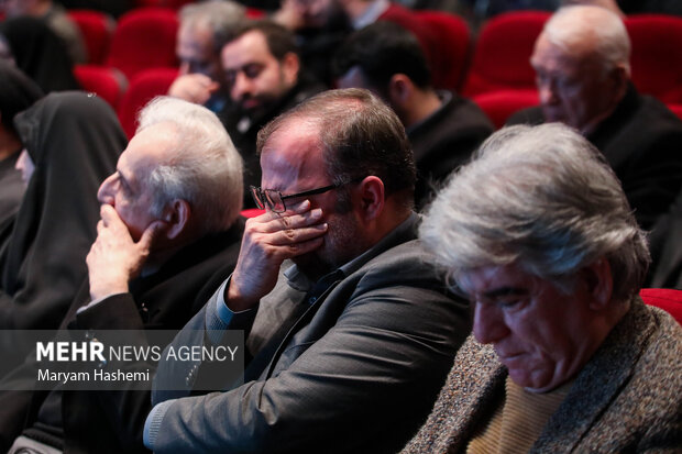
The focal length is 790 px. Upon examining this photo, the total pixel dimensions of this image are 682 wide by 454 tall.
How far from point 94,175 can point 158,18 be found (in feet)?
8.89

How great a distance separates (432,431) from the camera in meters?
1.26

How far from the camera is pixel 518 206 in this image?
105 cm

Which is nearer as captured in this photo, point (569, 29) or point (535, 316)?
point (535, 316)

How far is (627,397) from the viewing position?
3.34 ft

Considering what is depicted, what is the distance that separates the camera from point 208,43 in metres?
3.55

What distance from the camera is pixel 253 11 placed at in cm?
480

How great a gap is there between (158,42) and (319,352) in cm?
356

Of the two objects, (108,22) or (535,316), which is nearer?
(535,316)

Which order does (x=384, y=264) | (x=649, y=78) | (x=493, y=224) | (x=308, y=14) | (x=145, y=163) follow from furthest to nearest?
1. (x=308, y=14)
2. (x=649, y=78)
3. (x=145, y=163)
4. (x=384, y=264)
5. (x=493, y=224)

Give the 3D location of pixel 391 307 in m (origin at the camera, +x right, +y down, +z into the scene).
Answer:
(0.08, 0.13, 1.31)

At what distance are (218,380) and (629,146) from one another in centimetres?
148

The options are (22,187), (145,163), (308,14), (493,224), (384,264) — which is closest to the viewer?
(493,224)

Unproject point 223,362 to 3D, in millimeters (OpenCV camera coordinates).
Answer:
(-225, 260, 1524)

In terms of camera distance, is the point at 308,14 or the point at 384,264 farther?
the point at 308,14

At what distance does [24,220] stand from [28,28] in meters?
2.30

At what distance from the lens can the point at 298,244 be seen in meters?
1.44

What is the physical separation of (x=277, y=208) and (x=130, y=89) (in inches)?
90.6

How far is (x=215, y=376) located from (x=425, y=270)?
0.48 meters

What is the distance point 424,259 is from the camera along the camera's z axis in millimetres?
1334

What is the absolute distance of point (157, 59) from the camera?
4.50 m

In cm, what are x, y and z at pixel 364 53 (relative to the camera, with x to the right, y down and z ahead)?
(9, -63, 285)

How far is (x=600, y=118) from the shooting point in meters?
2.50
